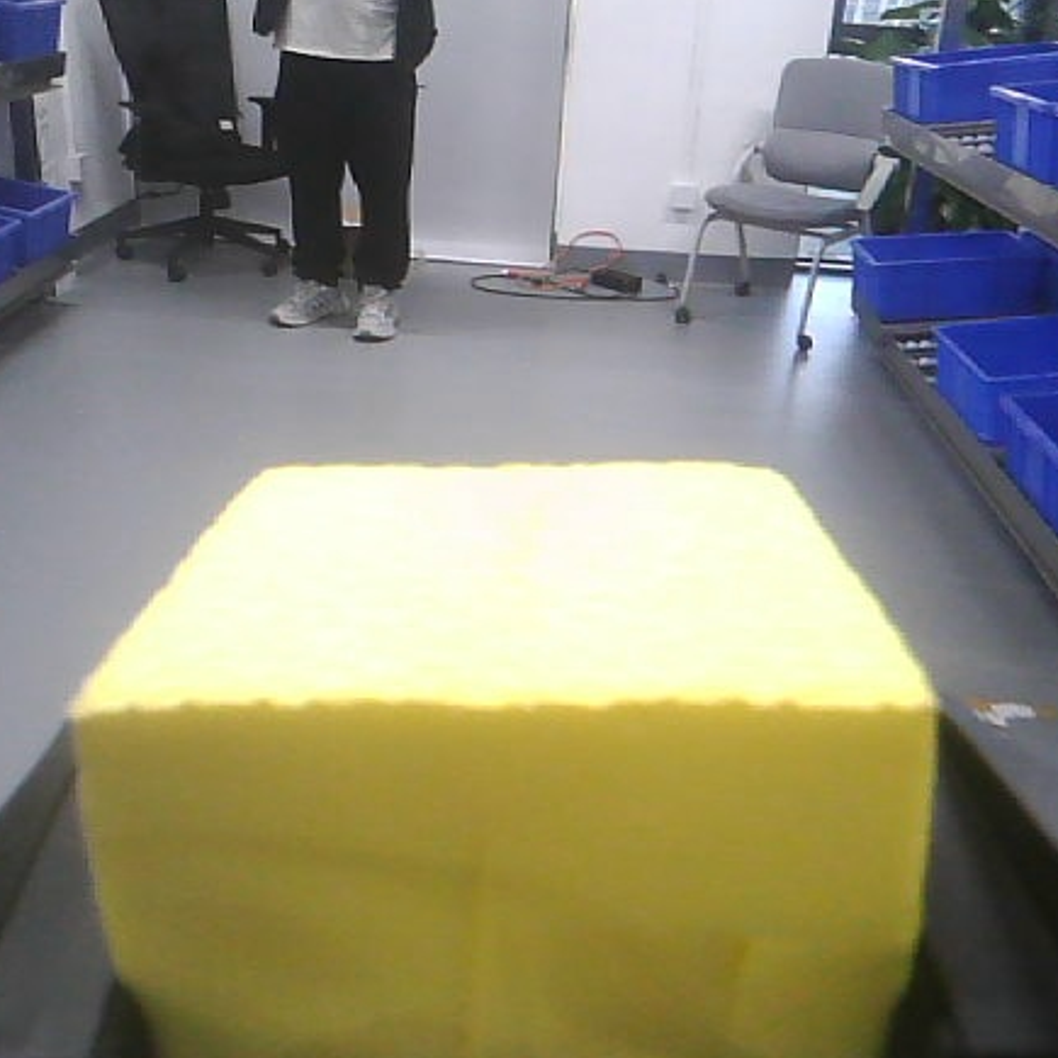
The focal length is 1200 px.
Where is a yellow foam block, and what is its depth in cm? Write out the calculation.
Position in the image: (514, 689)
Endpoints: (81, 768), (935, 768)
Span in the image = 935 − 81 = 854 px
Physical span ≈ 5.3 cm
Depth = focal length × physical span / span in the image = 1200 × 5.3 / 854 = 7.4 cm
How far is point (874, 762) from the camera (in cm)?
7.3
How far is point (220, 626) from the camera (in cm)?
8.1
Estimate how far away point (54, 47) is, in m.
3.350
